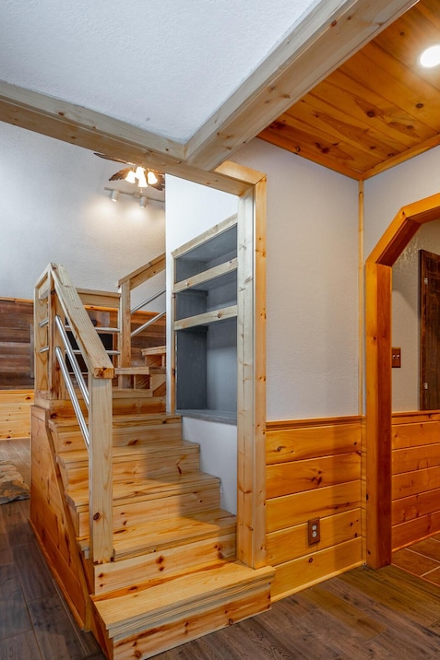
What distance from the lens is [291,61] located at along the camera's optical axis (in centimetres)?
134

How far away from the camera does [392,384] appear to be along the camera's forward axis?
2.67m

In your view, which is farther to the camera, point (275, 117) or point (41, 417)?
point (41, 417)

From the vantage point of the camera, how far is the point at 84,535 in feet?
6.12

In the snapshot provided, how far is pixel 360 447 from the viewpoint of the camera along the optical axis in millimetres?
2446

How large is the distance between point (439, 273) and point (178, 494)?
260 cm

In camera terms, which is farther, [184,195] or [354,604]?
[184,195]

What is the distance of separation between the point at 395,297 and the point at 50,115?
2.31m

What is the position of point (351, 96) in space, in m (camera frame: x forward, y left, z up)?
(1.93, -0.60, 1.03)

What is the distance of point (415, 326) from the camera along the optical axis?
2.98 m

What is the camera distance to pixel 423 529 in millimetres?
2752

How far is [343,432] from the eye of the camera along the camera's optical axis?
2378 mm

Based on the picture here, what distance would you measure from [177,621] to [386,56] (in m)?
2.46

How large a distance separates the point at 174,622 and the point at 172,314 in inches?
76.7

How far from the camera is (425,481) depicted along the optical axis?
281cm

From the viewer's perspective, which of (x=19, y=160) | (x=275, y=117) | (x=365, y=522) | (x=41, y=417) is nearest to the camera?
(x=275, y=117)

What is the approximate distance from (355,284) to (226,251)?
2.89 ft

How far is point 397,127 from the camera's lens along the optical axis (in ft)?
7.06

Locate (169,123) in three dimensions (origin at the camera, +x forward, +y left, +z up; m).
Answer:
(1.80, 0.20, 0.84)

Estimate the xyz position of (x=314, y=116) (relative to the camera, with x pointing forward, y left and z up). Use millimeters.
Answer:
(2084, -460, 1018)

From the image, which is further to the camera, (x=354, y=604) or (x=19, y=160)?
(x=19, y=160)

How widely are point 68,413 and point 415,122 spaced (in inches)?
101

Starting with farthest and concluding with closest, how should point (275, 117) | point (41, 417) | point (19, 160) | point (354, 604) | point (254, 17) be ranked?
point (19, 160) → point (41, 417) → point (354, 604) → point (275, 117) → point (254, 17)
